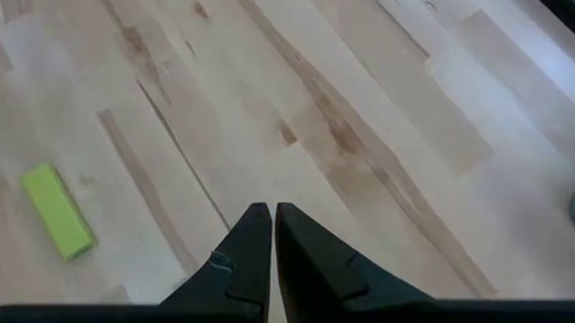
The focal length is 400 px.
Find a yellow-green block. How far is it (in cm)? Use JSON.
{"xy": [57, 209], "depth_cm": 29.9}
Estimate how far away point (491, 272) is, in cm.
29.5
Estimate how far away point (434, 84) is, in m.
0.344
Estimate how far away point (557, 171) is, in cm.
31.8
